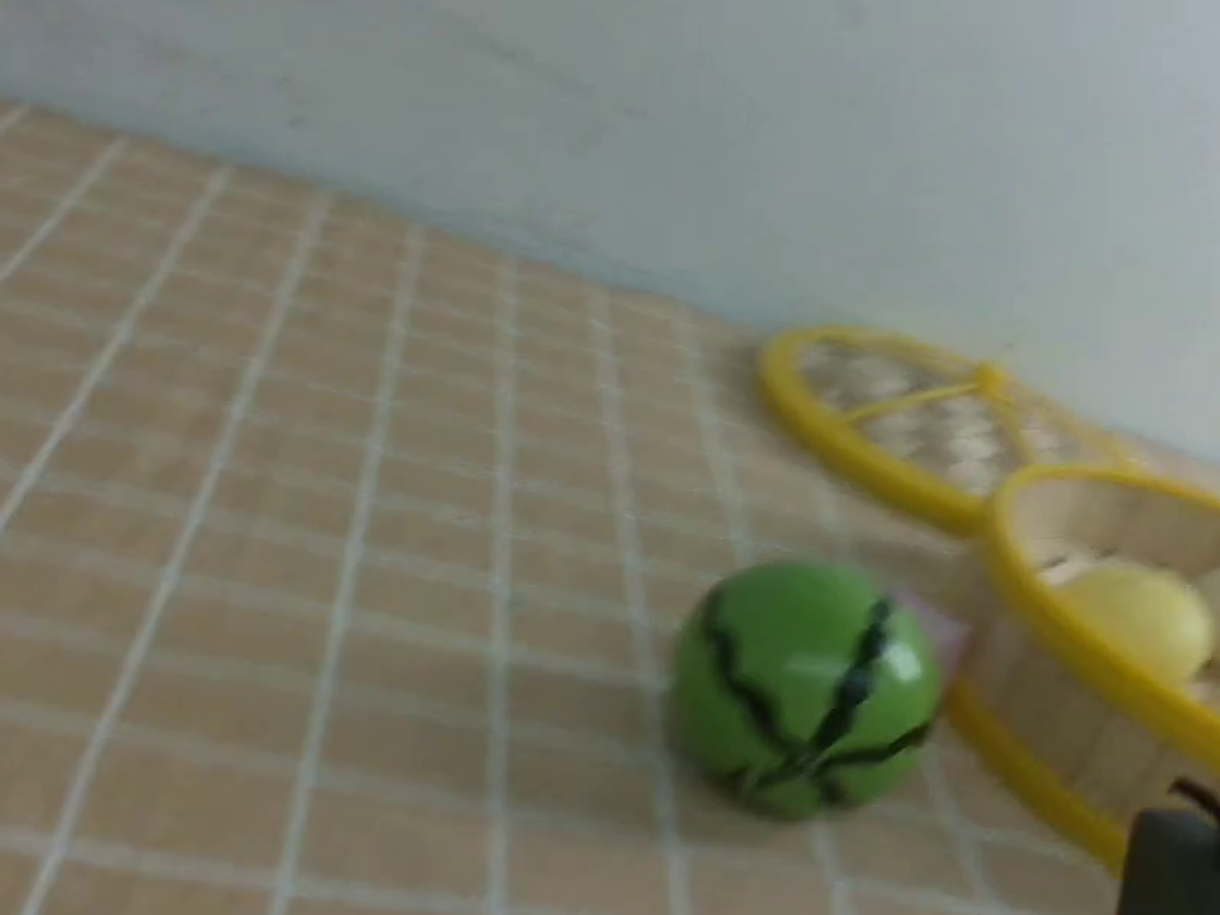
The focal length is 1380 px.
The real width of the green watermelon ball located at (803, 686) is roughly 75 mm.
Judging by eye, the green watermelon ball located at (803, 686) is 362 mm from the camera.
